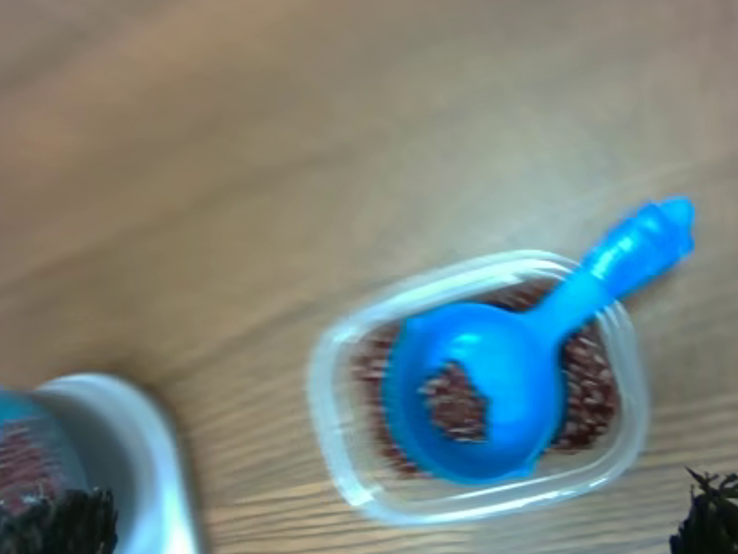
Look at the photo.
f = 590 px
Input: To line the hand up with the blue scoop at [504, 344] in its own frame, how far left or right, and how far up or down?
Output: Right: 0.052 meters and down: 0.072 meters.
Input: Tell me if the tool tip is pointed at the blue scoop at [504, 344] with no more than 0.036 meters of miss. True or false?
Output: False.
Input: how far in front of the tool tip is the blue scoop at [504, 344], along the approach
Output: 0.197 meters.
